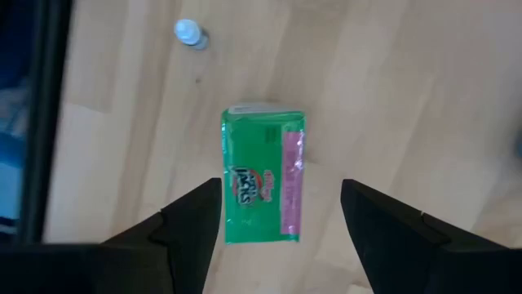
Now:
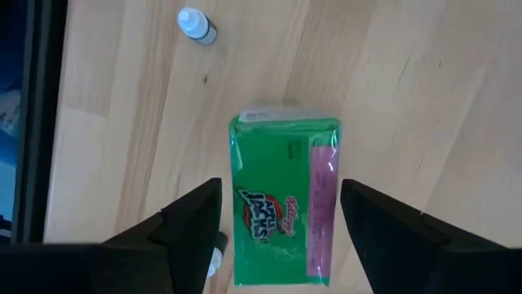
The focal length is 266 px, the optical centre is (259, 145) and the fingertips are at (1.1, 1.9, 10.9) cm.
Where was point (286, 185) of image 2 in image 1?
[264, 161]
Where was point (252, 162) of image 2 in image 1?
[238, 145]
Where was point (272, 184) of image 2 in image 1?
[254, 161]
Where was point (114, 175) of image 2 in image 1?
[115, 165]
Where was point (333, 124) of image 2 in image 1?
[300, 115]
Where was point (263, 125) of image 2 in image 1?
[247, 116]
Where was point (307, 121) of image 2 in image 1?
[280, 113]
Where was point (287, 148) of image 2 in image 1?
[265, 133]
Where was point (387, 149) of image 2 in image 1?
[354, 141]
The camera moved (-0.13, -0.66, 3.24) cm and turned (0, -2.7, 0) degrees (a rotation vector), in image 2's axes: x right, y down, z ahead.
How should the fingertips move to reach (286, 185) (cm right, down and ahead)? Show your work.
In image 1: (264, 161)
Lens distortion: small
Without the rotation = (264, 161) rotated by (0, 2.7, 0) degrees = (277, 161)
Disparity in y = 161 − 185 = -24 px
Pixels from centre = 161 − 145 = 16 px
Depth = (focal length × move down − pixels from centre × move ahead) ÷ disparity = (266 × (-0.66) − 16 × 3.24) ÷ (-24) = (-175.56 − 51.84) ÷ (-24) = -227.4 ÷ (-24) = 9.5 cm
Right of the camera = (x − centre x) × depth ÷ focal length = (286 − 259) × 9.5 ÷ 266 = 1.0 cm
Down from the camera = (y − centre y) × depth ÷ focal length = (185 − 145) × 9.5 ÷ 266 = 1.4 cm
From the fingertips = (right, down, depth) − fingertips = (1.0, 1.4, 9.5) − (1.1, 1.9, 10.9) = (-0.1, -0.5, -1.4) cm
Would closing now pinch that exact spot? yes
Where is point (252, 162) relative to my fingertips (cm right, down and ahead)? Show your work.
In image 1: (238, 145)
Lens distortion: small
Without the rotation = (238, 145) rotated by (0, 2.7, 0) degrees = (251, 145)
Disparity in y = 145 − 162 = -17 px
Pixels from centre = 145 − 145 = 0 px
Depth = (focal length × move down − pixels from centre × move ahead) ÷ disparity = (266 × (-0.66) − 0 × 3.24) ÷ (-17) = (-175.56 − 0) ÷ (-17) = -175.56 ÷ (-17) = 10.3 cm
Right of the camera = (x − centre x) × depth ÷ focal length = (252 − 259) × 10.3 ÷ 266 = -0.3 cm
Down from the camera = (y − centre y) × depth ÷ focal length = (162 − 145) × 10.3 ÷ 266 = 0.7 cm
From the fingertips = (right, down, depth) − fingertips = (-0.3, 0.7, 10.3) − (1.1, 1.9, 10.9) = (-1.4, -1.2, -0.6) cm
Would closing now pinch that exact spot? maybe
